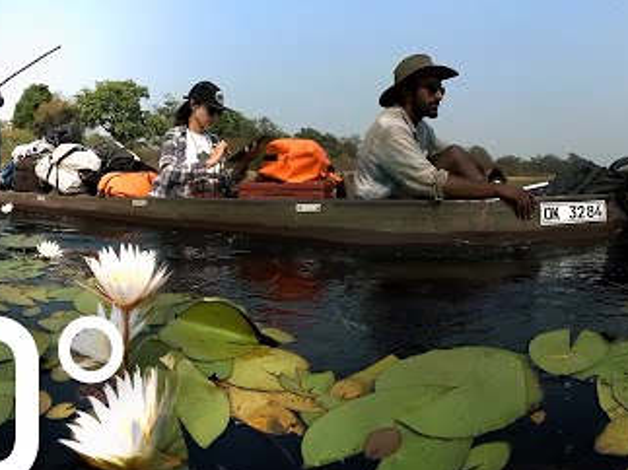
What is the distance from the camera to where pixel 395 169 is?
3.38m

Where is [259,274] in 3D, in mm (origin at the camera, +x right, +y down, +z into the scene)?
(-279, 196, 3184)

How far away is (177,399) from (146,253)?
0.44 meters

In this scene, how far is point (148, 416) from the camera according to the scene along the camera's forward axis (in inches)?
34.2

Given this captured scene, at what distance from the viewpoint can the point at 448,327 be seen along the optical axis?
224 cm

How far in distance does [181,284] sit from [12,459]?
5.10 ft

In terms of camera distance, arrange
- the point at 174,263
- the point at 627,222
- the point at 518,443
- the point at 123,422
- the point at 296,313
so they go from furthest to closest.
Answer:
the point at 627,222 → the point at 174,263 → the point at 296,313 → the point at 518,443 → the point at 123,422

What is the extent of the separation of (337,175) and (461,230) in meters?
1.20

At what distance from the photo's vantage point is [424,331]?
7.14 feet

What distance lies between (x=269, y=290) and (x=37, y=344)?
1.25 metres

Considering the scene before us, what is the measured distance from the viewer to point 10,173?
4.64 meters

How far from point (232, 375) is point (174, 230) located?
7.36 ft

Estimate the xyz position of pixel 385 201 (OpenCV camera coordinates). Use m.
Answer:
(0.39, -0.19, 3.35)

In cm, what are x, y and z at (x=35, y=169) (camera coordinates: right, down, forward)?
(-205, -49, 451)

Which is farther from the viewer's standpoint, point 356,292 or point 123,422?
point 356,292

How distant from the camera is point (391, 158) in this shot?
11.1 feet

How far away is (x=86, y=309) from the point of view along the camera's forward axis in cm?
203

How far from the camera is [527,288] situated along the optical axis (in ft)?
9.09

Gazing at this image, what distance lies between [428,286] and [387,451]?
5.30ft

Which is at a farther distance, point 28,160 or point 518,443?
point 28,160

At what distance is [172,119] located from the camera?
393 cm

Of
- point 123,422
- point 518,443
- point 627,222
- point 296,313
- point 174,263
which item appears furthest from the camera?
point 627,222

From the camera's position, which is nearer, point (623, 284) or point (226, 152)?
point (623, 284)
